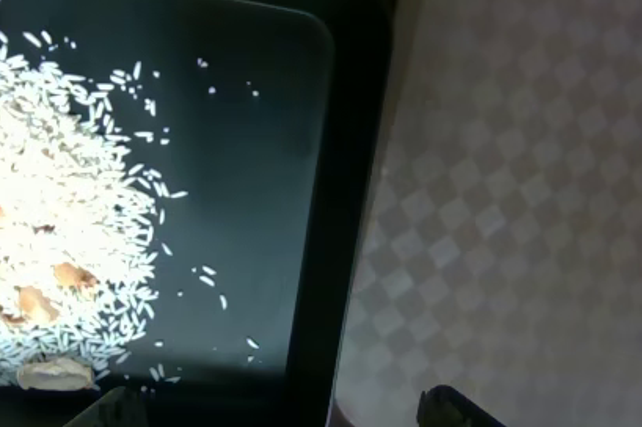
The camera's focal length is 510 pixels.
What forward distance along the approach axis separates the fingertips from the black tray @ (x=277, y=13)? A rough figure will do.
Depth-wise, along the approach, the black tray @ (x=277, y=13) lies in front of the fingers by 0.14 meters.
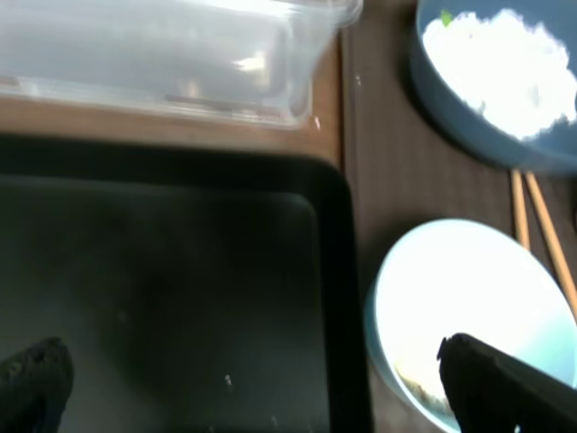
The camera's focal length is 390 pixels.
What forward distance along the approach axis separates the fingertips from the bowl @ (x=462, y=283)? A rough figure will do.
Depth-wise, along the approach, the bowl @ (x=462, y=283) lies in front of the fingers by 0.15 meters.
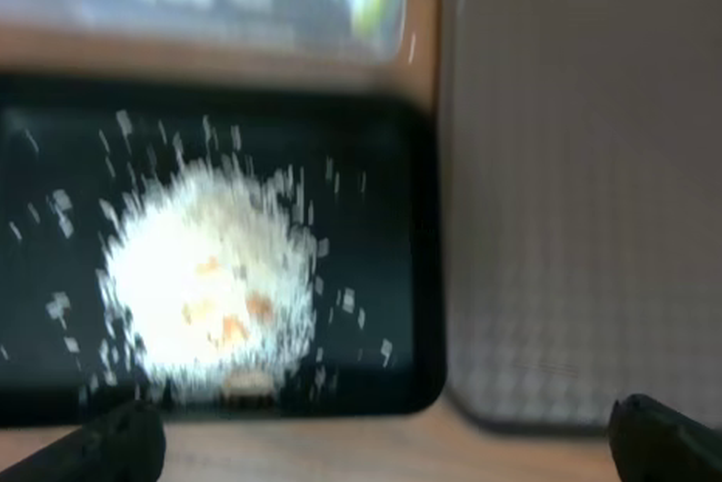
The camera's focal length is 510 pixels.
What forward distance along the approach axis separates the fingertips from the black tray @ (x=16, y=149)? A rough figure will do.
Depth-wise, along the approach, the black tray @ (x=16, y=149) lies in front of the fingers by 0.22 meters.
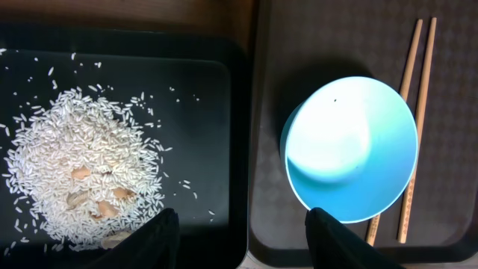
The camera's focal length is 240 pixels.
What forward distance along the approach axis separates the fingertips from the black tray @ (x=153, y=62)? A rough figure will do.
Depth-wise, along the approach, the black tray @ (x=153, y=62) lies in front of the fingers by 0.14 meters.
